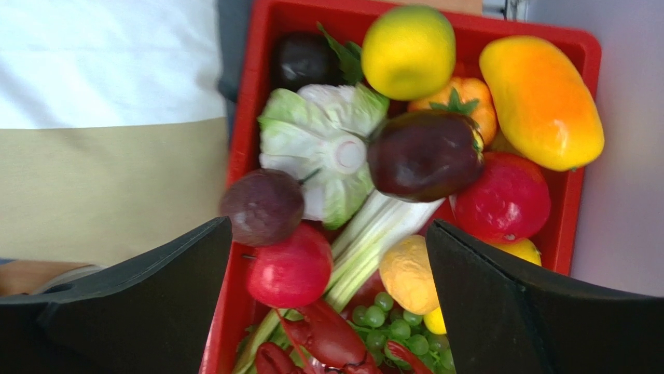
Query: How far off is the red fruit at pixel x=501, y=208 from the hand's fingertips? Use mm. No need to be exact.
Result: 167 mm
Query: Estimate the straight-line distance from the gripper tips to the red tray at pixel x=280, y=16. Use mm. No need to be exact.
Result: 219 mm
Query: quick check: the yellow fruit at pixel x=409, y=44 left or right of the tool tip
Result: right
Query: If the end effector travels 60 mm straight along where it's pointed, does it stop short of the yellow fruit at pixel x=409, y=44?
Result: yes
